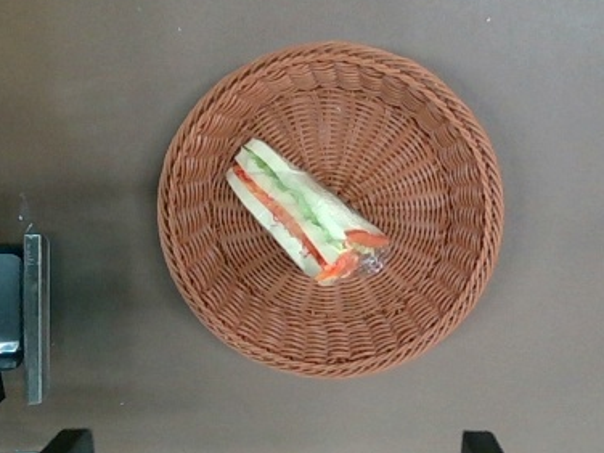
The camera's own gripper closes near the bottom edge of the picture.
How far forward, along the gripper's axis, is the basket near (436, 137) from the tips of the jaws? Round it. Write numbers in words. thirty-nine centimetres
Could you tell me how far to the left or right the basket is from the fingers? Round it. Write numbers in words. eleven centimetres right
Fingertips to the sandwich, what's the distance? Round it. Write numbers in words. thirty-two centimetres
